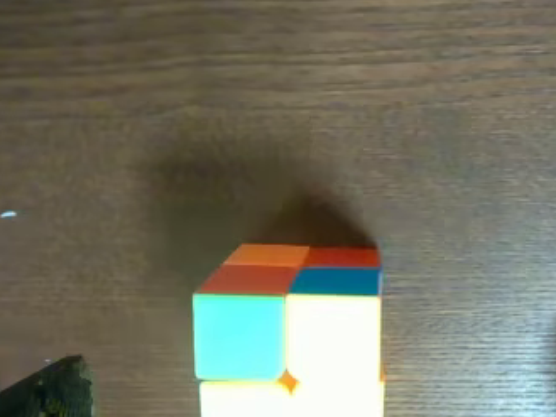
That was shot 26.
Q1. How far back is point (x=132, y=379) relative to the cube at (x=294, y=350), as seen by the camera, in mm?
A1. 68 mm

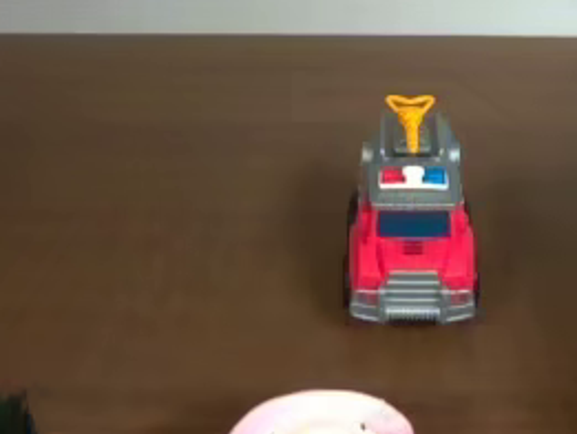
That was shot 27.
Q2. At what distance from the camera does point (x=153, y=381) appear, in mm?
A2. 331 mm

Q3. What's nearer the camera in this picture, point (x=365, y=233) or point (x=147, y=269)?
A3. point (x=365, y=233)

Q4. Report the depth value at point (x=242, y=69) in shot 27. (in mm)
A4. 577 mm

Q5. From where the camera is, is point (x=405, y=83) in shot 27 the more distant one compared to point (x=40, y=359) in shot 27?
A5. yep

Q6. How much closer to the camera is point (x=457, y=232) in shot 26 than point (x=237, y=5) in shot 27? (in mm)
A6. 437 mm

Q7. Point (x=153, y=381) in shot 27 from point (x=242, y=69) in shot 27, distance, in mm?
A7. 312 mm

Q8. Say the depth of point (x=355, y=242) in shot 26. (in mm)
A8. 192 mm

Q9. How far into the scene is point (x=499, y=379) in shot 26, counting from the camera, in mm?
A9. 194 mm

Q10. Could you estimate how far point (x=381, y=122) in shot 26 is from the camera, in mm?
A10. 183 mm

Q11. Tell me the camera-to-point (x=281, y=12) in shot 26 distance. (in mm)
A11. 181 mm

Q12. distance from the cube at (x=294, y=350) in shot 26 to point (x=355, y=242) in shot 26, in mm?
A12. 56 mm

